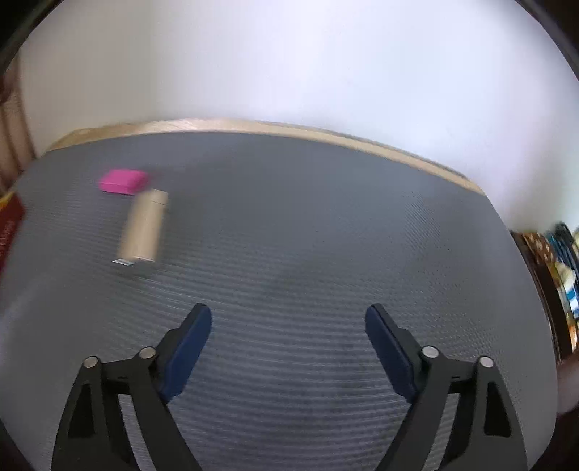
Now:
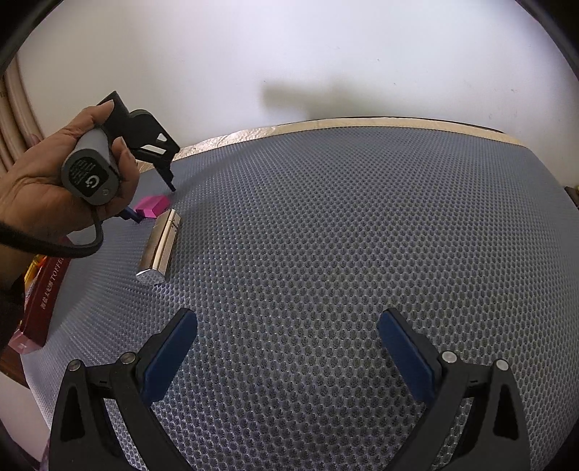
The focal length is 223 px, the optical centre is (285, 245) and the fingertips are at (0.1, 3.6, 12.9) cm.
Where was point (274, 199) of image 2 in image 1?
[264, 197]
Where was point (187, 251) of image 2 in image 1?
[172, 240]
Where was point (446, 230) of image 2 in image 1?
[415, 252]
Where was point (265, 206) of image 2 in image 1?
[256, 203]
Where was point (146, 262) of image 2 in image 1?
[127, 247]
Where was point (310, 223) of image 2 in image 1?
[300, 224]
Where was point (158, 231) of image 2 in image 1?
[141, 212]
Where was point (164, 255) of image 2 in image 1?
[151, 241]
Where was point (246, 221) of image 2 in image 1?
[237, 215]
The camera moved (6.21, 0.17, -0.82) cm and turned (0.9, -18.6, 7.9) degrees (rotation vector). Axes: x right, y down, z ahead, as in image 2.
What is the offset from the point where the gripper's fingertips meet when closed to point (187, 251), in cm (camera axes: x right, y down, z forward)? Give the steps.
In image 1: (172, 240)
Lens distortion: small
Corrected for the turn = (172, 240) rotated by (-0.9, 18.6, -7.9) degrees = (253, 253)
Shift in x = 253 − 187 = 66 px
Pixels from centre = 253 − 285 = -32 px
Depth = (focal length × move right − pixels from centre × move ahead) / shift = (223 × 6.21 − (-32) × (-0.82)) / 66 = (1384.83 − 26.24) / 66 = 1358.59 / 66 = 20.6 cm
Right of the camera ≈ -9.7 cm
Down from the camera ≈ 0.6 cm
Offset = (right, down, depth) − fingertips = (-9.7, 0.6, 20.6) − (0.1, 3.6, 12.9) = (-9.8, -3.0, 7.7) cm
Between the fingers? no
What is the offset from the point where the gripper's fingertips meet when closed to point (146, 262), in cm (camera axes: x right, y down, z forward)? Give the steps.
In image 1: (127, 247)
Lens distortion: significant, but it mostly cancels in the depth
Corrected for the turn = (127, 247) rotated by (-0.9, 18.6, -7.9) degrees = (219, 264)
Shift in x = 219 − 146 = 73 px
Pixels from centre = 219 − 285 = -66 px
Depth = (focal length × move right − pixels from centre × move ahead) / shift = (223 × 6.21 − (-66) × (-0.82)) / 73 = (1384.83 − 54.12) / 73 = 1330.71 / 73 = 18.2 cm
Right of the camera ≈ -13.3 cm
Down from the camera ≈ 1.6 cm
Offset = (right, down, depth) − fingertips = (-13.3, 1.6, 18.2) − (0.1, 3.6, 12.9) = (-13.4, -2.0, 5.3) cm
Between the fingers? no
